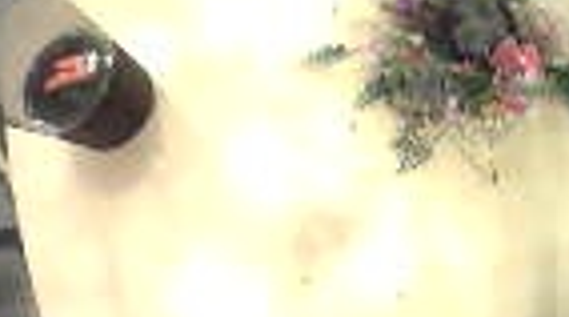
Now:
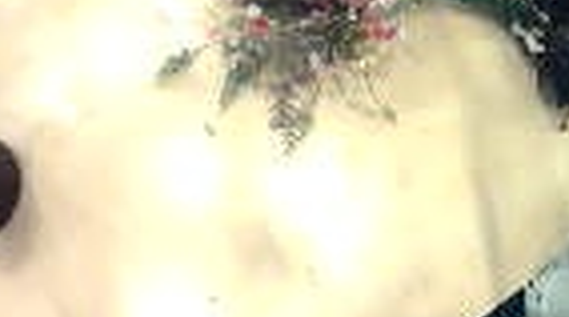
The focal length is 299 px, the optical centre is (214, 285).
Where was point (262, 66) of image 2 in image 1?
[403, 89]
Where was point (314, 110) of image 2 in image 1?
[434, 146]
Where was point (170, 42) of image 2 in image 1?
[330, 33]
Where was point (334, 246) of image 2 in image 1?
[416, 270]
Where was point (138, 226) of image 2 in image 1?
[246, 190]
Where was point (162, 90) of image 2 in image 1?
[309, 73]
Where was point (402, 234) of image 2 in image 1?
[476, 281]
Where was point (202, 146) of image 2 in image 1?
[330, 139]
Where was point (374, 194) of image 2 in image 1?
[464, 236]
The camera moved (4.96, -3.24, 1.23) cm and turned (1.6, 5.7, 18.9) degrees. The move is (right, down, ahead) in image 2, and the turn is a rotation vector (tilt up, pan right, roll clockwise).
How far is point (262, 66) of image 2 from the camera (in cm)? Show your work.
Same point in image 1: (403, 89)
Lens distortion: too large to triangulate
Estimated depth: about 22.1 cm
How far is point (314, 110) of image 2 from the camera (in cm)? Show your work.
Same point in image 1: (434, 146)
Lens distortion: too large to triangulate
Estimated depth: about 26.3 cm
